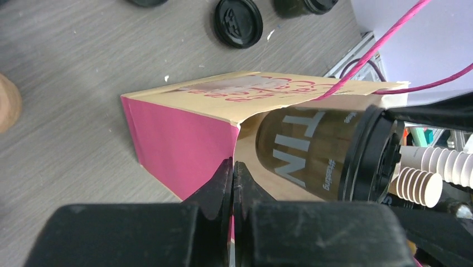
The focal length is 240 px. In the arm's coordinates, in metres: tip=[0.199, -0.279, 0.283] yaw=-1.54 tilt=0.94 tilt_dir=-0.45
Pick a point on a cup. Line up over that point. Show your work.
Cup: at (329, 148)
Spot straight below the gripper: (209, 156)
Error right in the image: about 0.065 m
Error up in the image: about 0.007 m
Image right, in the arm's axes = (cos(yaw), sin(yaw)) = (cos(-1.54), sin(-1.54)) = (0.031, -1.000)
Image up, in the arm's axes = (-sin(yaw), cos(yaw)) = (1.000, 0.031)
Move = error right * image right + error up * image up = 0.065 * (0.031, -1.000) + 0.007 * (1.000, 0.031) = (0.009, -0.065) m
Target = tip + move = (0.199, -0.279) + (0.009, -0.065) = (0.208, -0.344) m
Length of the move = sqrt(0.009^2 + (-0.065)^2) = 0.066 m
Lined up before moving (within 0.02 m)? 0.066 >= 0.02, so no
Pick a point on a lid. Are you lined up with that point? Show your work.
Lid: at (237, 19)
Spot straight below the gripper: (209, 156)
Error right in the image: about 0.155 m
Error up in the image: about 0.197 m
Image right, in the arm's axes = (cos(yaw), sin(yaw)) = (cos(-1.54), sin(-1.54)) = (0.031, -1.000)
Image up, in the arm's axes = (-sin(yaw), cos(yaw)) = (1.000, 0.031)
Move = error right * image right + error up * image up = 0.155 * (0.031, -1.000) + 0.197 * (1.000, 0.031) = (0.202, -0.149) m
Target = tip + move = (0.199, -0.279) + (0.202, -0.149) = (0.401, -0.428) m
Length of the move = sqrt(0.202^2 + (-0.149)^2) = 0.251 m
Lined up (within 0.02 m)? 0.251 >= 0.02, so no
